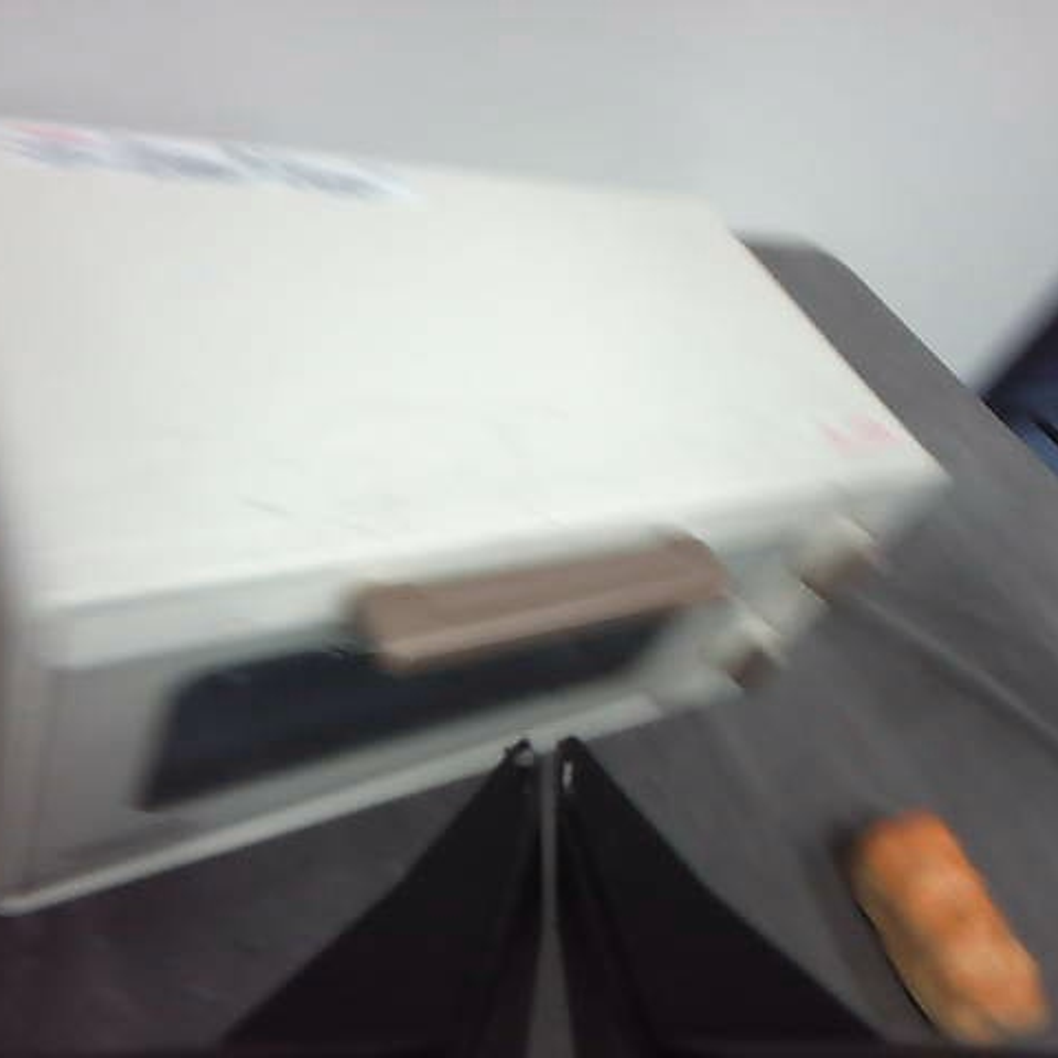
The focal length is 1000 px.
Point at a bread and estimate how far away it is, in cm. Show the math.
Pixel: (942, 922)
Endpoints: (891, 967), (996, 901)
Size in the image = sqrt((996 - 891)**2 + (967 - 901)**2) = 124 px
Real size ~ 6.2 cm
Distance = focal length * real size / size in the image = 1000 * 6.2 / 124 = 50.0 cm
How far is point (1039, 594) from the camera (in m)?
0.82
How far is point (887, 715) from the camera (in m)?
0.64
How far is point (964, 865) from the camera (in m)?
0.52
